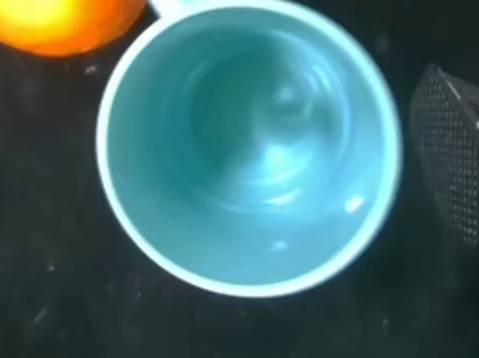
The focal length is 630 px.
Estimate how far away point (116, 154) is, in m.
0.174
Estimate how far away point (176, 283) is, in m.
0.270
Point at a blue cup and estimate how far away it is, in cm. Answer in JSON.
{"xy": [252, 143], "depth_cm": 24.4}
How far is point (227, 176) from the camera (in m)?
0.242
